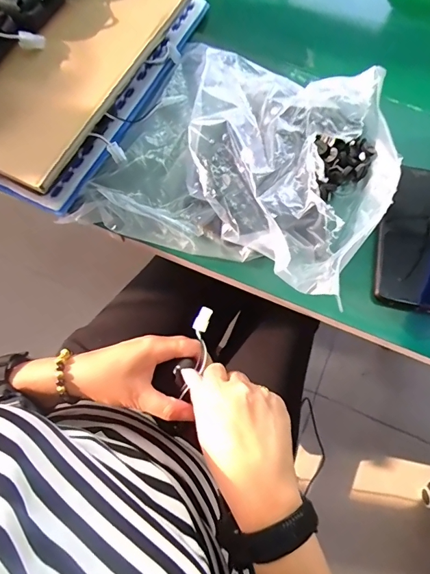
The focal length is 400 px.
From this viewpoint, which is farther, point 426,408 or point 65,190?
point 426,408

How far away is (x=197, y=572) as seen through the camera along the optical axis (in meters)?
0.248

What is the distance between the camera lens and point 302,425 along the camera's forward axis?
1072 mm

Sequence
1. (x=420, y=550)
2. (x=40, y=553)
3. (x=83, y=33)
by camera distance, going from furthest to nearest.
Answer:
(x=420, y=550), (x=83, y=33), (x=40, y=553)

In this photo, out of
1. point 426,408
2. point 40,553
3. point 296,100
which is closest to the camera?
point 40,553

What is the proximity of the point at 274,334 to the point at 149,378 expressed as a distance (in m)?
0.232

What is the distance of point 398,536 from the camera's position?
100.9 centimetres

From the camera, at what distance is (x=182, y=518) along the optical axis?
1.042 ft

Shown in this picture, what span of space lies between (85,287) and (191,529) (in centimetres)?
165.2

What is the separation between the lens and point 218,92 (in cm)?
42.4

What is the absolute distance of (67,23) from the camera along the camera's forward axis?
44.7 centimetres

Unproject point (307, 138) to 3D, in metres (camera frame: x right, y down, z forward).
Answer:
(0.084, -0.134, 0.364)

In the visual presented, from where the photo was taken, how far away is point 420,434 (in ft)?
3.646

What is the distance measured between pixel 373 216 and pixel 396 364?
2.908 feet

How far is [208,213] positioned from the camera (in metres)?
0.409

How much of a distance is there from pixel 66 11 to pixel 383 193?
0.391 m

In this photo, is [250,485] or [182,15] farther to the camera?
[182,15]

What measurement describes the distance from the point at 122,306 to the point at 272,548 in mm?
354

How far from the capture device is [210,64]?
1.477ft

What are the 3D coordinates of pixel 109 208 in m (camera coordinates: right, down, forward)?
(-0.106, -0.079, 0.407)

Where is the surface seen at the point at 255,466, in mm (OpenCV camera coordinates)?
(31, 140, 315)

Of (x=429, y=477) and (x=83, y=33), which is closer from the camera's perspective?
(x=83, y=33)

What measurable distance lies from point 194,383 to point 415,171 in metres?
0.343
